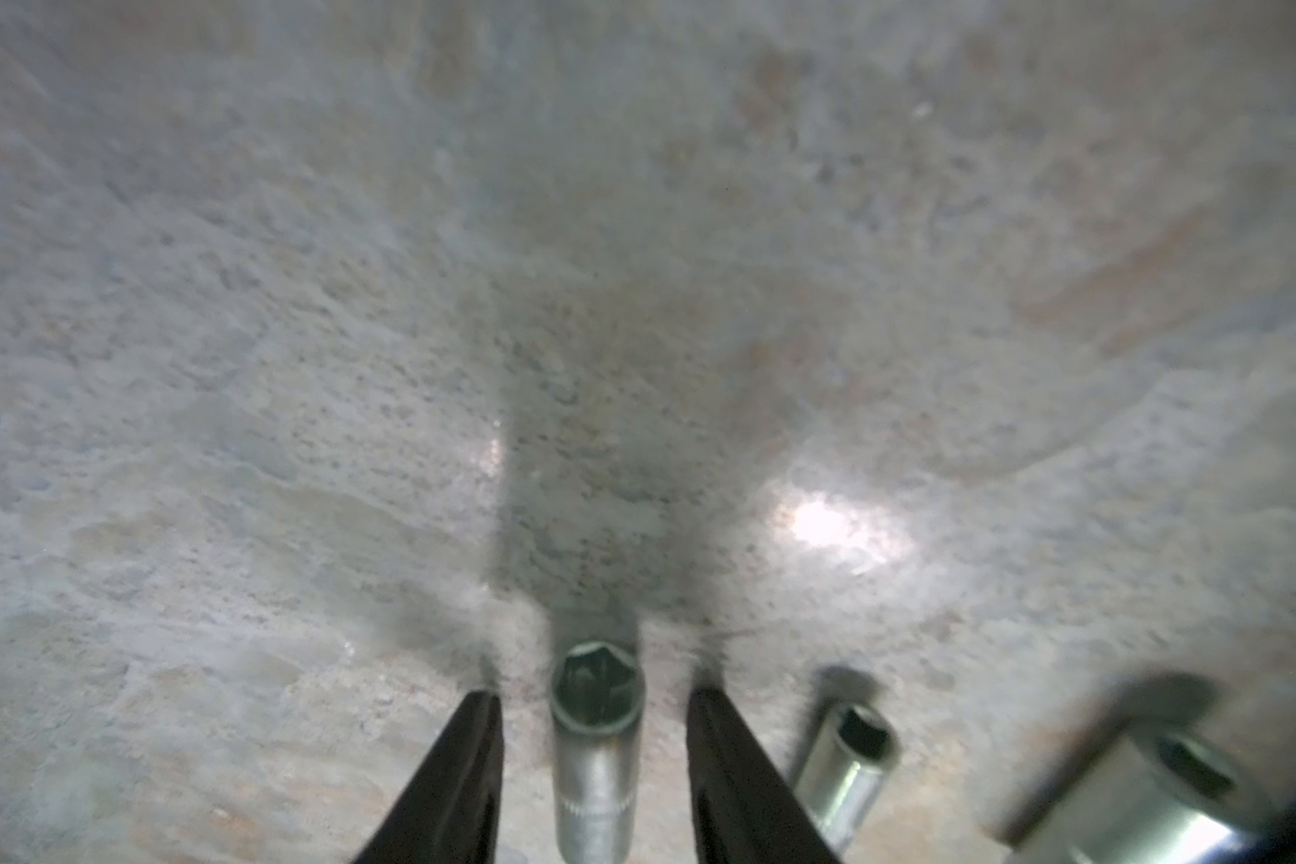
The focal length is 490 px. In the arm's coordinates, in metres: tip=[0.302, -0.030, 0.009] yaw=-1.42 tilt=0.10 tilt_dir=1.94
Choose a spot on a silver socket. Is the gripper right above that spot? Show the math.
Silver socket: at (594, 750)
Going straight down, the gripper lands at: (594, 716)
Error right in the picture: about 0.000 m
Error up in the picture: about 0.009 m, ignoring height (the point only appears below the landing spot because of the viewpoint)
Picture right, in the arm's axes = (cos(yaw), sin(yaw)) = (cos(-1.42), sin(-1.42)) = (0.150, -0.989)
Picture up, in the arm's axes = (-sin(yaw), cos(yaw)) = (0.989, 0.150)
Move = error right * picture right + error up * picture up = 0.000 * (0.150, -0.989) + 0.009 * (0.989, 0.150) = (0.009, 0.001) m
New position = tip + move = (0.302, -0.030) + (0.009, 0.001) = (0.311, -0.029) m
Length of the move = sqrt(0.009^2 + 0.001^2) = 0.009 m
Lined up (within 0.02 m)? 0.009 < 0.02, so yes
